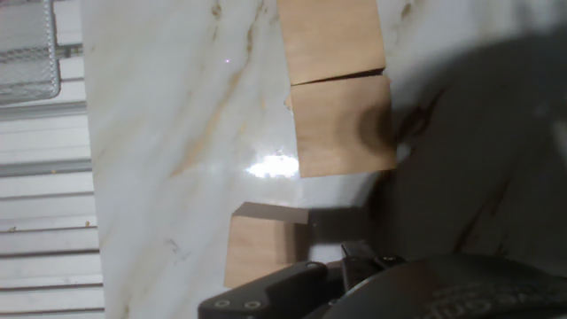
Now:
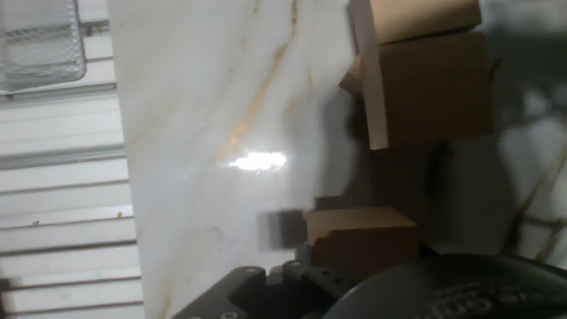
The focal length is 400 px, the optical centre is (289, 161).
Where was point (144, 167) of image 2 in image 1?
[109, 181]
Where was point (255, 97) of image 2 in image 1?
[212, 118]
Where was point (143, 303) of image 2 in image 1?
[105, 309]
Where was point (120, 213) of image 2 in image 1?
[88, 223]
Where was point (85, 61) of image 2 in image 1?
[60, 81]
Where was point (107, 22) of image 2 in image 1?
[81, 45]
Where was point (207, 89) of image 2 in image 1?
[168, 110]
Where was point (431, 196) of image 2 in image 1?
[376, 217]
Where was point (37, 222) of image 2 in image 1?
[14, 228]
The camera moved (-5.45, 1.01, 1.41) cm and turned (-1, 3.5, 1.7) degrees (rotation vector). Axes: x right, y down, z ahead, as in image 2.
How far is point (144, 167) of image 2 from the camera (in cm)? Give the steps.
Same point in image 1: (109, 181)
Lens distortion: small
Without the rotation = (109, 181) rotated by (1, -3.5, -1.7) degrees = (80, 180)
Disparity in x = 80 − 144 = -64 px
Pixels from centre = 80 − 289 = -209 px
Depth = (focal length × move right − pixels from centre × move ahead) / disparity = (400 × (-5.45) − (-209) × 1.41) / (-64) = (-2180 − (-294.69)) / (-64) = -1885.31 / (-64) = 29.5 cm
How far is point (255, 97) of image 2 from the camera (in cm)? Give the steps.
Same point in image 1: (212, 118)
Lens distortion: small
Without the rotation = (212, 118) rotated by (1, -3.5, -1.7) degrees = (185, 113)
Disparity in x = 185 − 255 = -70 px
Pixels from centre = 185 − 289 = -104 px
Depth = (focal length × move right − pixels from centre × move ahead) / disparity = (400 × (-5.45) − (-104) × 1.41) / (-70) = (-2180 − (-146.64)) / (-70) = -2033.36 / (-70) = 29.0 cm
